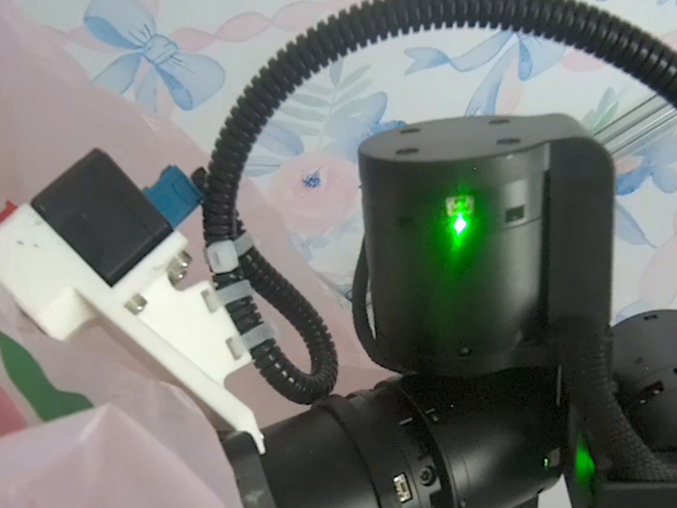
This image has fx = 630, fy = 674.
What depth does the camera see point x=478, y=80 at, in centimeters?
Roughly 81.1cm.

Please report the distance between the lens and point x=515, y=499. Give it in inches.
Roughly 7.8in.

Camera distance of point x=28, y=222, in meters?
Roughly 0.175m.

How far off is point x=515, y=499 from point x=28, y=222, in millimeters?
Roughly 166mm.

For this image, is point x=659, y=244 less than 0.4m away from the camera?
Nope.

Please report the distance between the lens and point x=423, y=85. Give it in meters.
Roughly 0.794m.

